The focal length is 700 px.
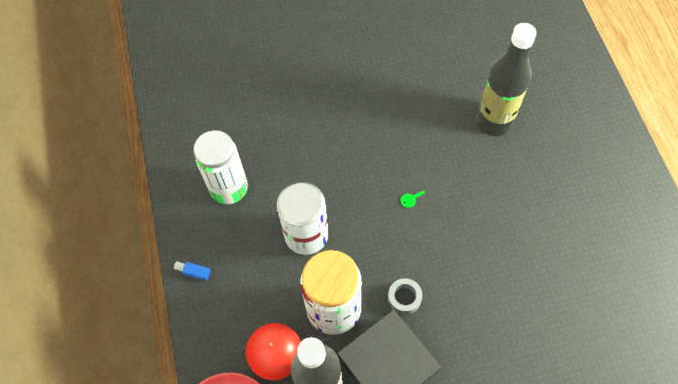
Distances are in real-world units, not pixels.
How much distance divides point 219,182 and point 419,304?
1.108ft

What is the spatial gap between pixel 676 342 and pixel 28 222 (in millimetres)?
964

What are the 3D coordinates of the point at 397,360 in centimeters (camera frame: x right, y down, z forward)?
(8.0, 22.8, 94.7)

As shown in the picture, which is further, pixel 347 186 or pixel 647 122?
pixel 647 122

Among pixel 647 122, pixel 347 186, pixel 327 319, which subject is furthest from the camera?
pixel 647 122

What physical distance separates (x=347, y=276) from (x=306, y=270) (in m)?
0.053

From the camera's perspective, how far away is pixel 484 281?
3.386ft

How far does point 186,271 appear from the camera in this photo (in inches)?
40.82

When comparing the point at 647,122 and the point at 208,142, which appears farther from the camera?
the point at 647,122

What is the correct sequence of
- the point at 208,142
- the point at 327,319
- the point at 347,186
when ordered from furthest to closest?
the point at 347,186 → the point at 208,142 → the point at 327,319

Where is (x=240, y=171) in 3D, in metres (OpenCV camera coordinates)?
(-0.145, -0.030, 1.038)

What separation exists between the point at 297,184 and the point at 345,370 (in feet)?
0.882

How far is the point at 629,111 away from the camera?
1.151 m

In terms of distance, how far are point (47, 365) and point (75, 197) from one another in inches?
16.29

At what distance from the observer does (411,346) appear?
37.59 inches

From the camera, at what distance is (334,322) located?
3.078 feet

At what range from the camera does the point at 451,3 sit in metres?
1.255

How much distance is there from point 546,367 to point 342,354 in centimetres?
28.9

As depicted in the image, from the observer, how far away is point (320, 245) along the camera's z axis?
1.041 metres

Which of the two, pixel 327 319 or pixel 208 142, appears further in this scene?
pixel 208 142

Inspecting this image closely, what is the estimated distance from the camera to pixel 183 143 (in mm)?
1144

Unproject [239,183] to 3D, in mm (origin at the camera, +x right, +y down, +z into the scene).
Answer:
(-149, -12, 1054)

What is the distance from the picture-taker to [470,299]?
102.1cm
